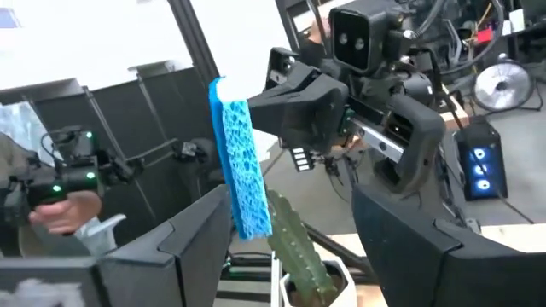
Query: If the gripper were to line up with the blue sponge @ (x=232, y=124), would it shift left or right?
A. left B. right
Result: A
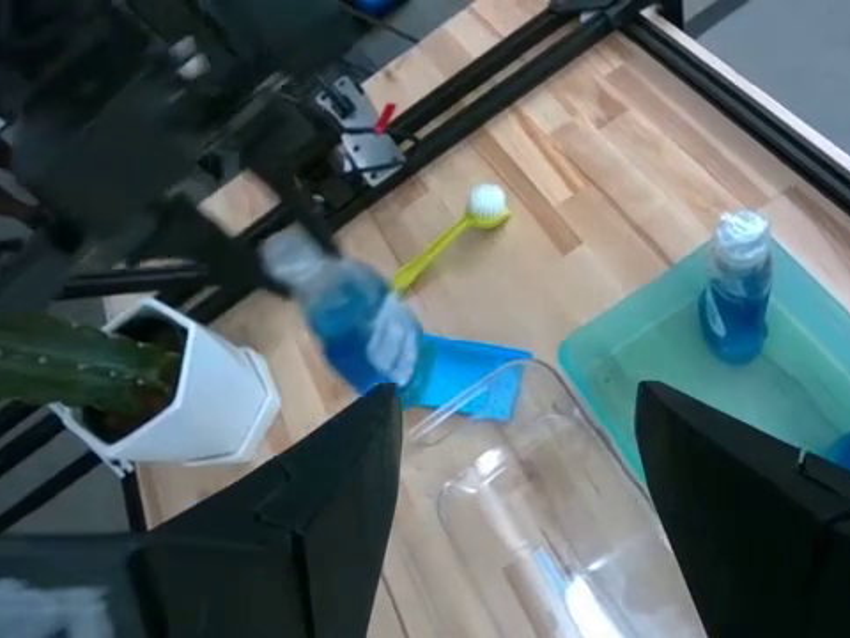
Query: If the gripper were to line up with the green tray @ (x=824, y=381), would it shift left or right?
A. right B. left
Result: A
